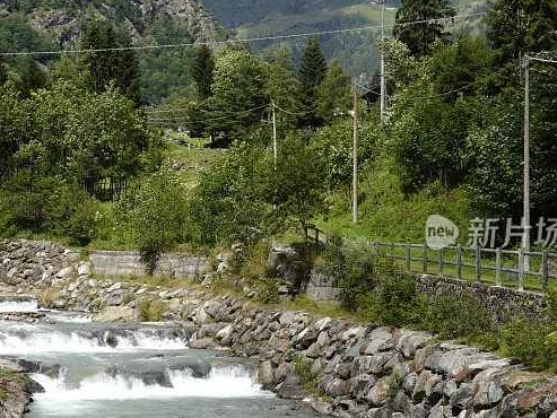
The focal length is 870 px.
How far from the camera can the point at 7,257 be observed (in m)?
58.8

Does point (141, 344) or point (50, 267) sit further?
point (50, 267)

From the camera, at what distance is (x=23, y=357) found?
113ft

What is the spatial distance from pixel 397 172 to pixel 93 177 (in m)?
24.4

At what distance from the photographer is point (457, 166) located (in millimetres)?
49561

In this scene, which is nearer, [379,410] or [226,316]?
[379,410]

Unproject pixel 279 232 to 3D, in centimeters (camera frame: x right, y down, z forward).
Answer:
(5, 114, 4273)

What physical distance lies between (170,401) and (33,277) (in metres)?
29.7

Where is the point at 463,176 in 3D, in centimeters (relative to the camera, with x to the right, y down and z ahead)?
(1050, -182, 5017)

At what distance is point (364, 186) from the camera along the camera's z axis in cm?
5683

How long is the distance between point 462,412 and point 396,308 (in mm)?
9350

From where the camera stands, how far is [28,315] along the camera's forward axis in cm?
4509

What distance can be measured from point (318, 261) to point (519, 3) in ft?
67.4

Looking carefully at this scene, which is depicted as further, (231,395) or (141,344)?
(141,344)

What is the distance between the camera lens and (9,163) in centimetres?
6779

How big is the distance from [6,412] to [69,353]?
11.7m

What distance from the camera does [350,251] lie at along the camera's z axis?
118ft

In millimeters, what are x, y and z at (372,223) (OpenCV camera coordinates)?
(5441, 831, 51004)

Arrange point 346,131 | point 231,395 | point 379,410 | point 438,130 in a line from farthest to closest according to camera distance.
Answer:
point 346,131, point 438,130, point 231,395, point 379,410

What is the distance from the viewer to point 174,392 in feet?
103

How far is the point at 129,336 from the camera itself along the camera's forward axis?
39473 mm

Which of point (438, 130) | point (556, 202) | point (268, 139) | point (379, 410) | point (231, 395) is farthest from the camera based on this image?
point (268, 139)

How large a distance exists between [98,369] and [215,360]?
5.09 m
